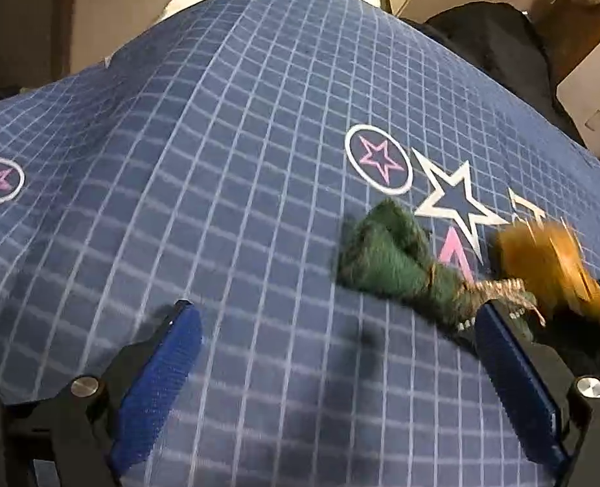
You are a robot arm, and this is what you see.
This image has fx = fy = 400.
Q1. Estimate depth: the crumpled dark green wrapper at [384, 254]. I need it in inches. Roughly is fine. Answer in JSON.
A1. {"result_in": 6}

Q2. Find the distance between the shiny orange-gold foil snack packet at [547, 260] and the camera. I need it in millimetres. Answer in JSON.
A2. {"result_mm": 165}

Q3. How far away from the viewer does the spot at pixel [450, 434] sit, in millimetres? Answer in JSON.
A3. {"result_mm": 135}

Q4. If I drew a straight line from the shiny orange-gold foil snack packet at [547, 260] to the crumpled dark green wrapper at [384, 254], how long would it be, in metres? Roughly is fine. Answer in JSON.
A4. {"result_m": 0.09}

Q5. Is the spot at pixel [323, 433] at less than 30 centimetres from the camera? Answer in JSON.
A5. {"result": true}

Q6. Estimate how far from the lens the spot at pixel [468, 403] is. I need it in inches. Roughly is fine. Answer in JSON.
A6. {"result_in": 6}

